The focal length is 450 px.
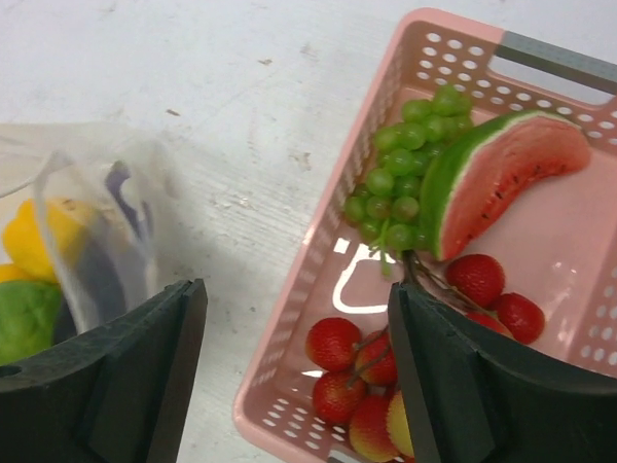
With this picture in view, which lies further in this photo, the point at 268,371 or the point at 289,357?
the point at 289,357

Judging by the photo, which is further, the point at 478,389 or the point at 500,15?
the point at 500,15

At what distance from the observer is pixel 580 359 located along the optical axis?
1.009ft

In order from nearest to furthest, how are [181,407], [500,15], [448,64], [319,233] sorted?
[181,407], [319,233], [448,64], [500,15]

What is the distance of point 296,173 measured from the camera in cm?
37.1

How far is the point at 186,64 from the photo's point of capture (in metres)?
0.397

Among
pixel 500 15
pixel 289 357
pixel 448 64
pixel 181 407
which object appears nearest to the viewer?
pixel 181 407

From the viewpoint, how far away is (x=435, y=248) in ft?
0.978

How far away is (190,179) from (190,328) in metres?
0.268

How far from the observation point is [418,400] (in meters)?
0.112

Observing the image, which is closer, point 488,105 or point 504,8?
point 488,105

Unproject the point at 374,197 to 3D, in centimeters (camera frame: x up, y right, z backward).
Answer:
(2.5, 4.7, -32.1)

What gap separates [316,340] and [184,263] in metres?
0.134

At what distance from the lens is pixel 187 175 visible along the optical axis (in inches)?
15.02

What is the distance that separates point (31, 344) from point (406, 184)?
10.11 inches

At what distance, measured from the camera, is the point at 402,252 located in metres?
0.328

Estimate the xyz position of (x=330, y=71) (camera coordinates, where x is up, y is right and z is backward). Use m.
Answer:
(0.136, 0.019, -0.381)

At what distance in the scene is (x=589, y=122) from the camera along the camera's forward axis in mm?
317

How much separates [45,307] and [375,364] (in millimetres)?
211

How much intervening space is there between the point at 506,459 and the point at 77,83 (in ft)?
1.479

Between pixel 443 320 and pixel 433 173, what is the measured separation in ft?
0.711

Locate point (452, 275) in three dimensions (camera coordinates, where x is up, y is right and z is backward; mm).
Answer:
(-31, 103, -319)

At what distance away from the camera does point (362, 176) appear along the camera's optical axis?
0.342m
